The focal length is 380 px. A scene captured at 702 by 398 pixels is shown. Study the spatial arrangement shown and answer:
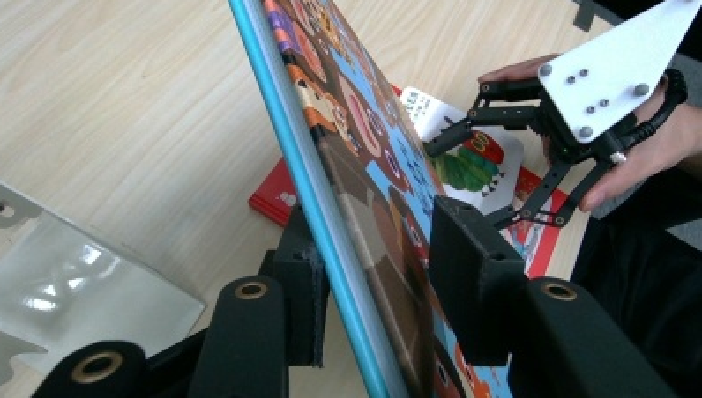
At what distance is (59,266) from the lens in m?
0.264

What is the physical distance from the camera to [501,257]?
75mm

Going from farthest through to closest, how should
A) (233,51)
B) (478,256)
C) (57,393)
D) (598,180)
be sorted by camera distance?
(233,51) → (598,180) → (478,256) → (57,393)

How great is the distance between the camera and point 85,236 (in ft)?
0.897

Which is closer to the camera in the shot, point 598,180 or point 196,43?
point 598,180

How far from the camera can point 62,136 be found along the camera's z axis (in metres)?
0.297

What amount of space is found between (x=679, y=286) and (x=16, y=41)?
656 mm

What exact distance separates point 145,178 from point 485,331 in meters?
0.296

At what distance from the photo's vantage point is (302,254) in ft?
0.246

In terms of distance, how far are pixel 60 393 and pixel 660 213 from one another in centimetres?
63.2

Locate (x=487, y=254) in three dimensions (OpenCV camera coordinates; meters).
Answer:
(0.026, 0.011, 0.074)

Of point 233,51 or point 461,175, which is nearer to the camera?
point 461,175

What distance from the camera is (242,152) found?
1.065 ft

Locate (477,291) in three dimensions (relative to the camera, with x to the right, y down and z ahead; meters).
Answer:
(0.025, 0.018, 0.076)

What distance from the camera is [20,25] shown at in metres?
0.323

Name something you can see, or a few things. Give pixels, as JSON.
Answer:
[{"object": "book", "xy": [353, 168]}, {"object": "clear plastic stand", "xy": [71, 273]}]

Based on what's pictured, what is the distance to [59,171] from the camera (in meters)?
0.287

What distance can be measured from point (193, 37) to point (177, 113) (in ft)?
0.275
